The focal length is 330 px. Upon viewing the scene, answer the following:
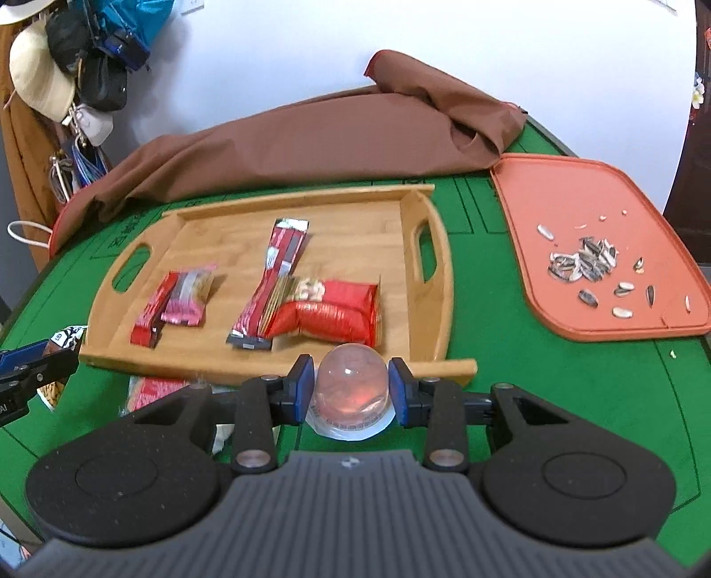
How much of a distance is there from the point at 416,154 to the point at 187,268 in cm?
34.2

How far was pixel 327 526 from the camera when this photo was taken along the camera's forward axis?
0.132ft

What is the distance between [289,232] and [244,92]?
80.6cm

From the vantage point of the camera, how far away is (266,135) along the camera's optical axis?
0.48 meters

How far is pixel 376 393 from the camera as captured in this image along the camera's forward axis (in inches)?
5.20

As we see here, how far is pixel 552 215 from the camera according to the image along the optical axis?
13.70 inches

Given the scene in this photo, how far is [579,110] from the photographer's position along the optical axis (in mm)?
752

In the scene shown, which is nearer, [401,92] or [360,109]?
[360,109]

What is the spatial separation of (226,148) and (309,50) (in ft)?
1.78

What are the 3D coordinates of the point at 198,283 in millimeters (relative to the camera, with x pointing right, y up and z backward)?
(-144, 1, -287)

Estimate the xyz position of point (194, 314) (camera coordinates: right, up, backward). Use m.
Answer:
(-0.143, -0.027, -0.276)

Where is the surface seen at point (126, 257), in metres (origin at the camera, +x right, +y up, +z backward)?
(-0.272, 0.032, -0.333)

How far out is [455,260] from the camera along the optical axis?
12.55 inches

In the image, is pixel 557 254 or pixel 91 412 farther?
pixel 557 254

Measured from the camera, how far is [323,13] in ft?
2.24

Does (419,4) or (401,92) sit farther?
(419,4)

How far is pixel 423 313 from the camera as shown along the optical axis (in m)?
0.25

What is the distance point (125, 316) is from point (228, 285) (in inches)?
5.16

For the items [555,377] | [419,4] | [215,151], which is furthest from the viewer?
[419,4]

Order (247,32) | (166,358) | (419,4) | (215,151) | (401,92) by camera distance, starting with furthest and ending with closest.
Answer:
(247,32) → (419,4) → (401,92) → (215,151) → (166,358)

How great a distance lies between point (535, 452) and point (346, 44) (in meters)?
0.99

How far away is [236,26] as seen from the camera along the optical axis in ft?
2.32

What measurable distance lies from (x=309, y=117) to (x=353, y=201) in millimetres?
212
